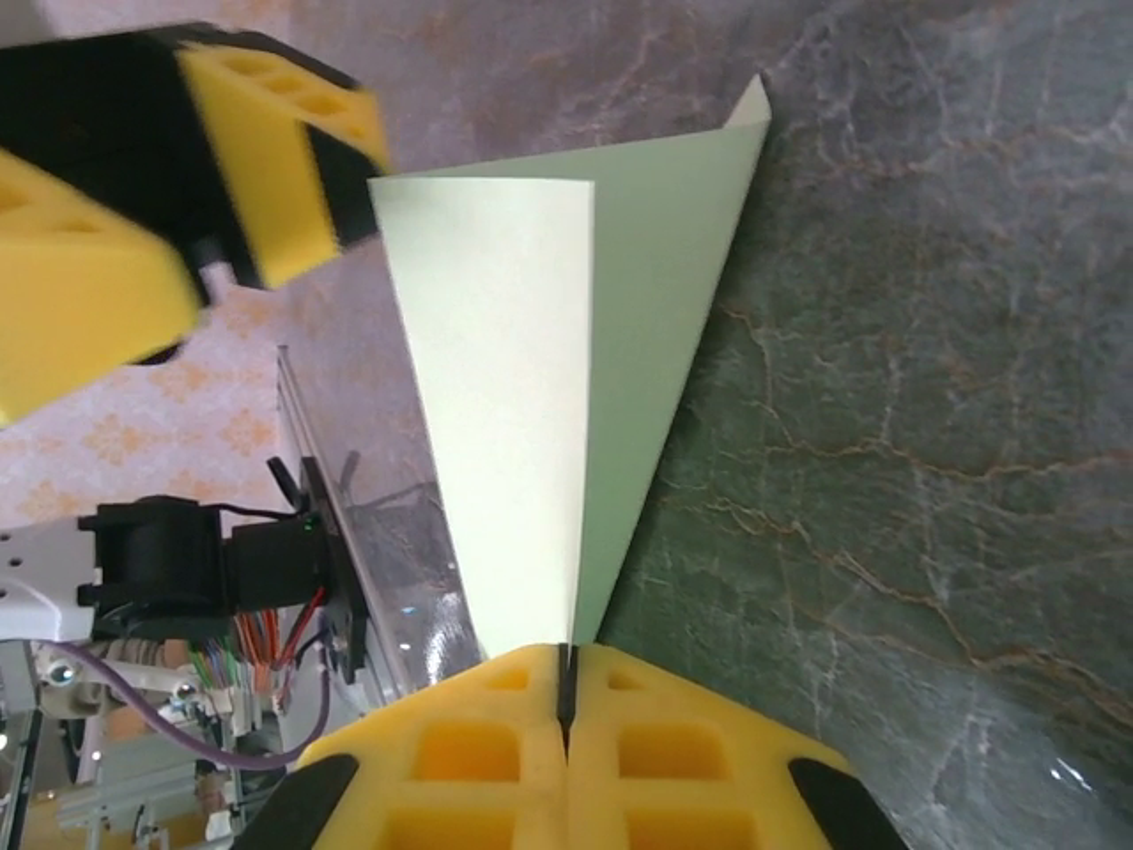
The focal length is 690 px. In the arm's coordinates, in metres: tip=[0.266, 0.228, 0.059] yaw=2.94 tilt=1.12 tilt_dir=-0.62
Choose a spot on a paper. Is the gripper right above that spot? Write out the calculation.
Paper: at (556, 275)
Where the gripper would land: (810, 621)
Error right in the picture ≈ -0.015 m
Error up in the picture ≈ 0.055 m
Picture right, in the arm's axes = (cos(yaw), sin(yaw)) = (cos(2.94), sin(2.94)) = (-0.980, 0.200)
Picture up, in the arm's axes = (-sin(yaw), cos(yaw)) = (-0.200, -0.980)
Move = error right · picture right + error up · picture up = -0.015 · (-0.980, 0.200) + 0.055 · (-0.200, -0.980) = (0.004, -0.057) m
Target = tip + move = (0.266, 0.228) + (0.004, -0.057) = (0.270, 0.171) m
Distance to move = √(0.004² + (-0.057)²) = 0.057 m
Lined up (within 0.02 m)? 0.057 ≥ 0.02, so no
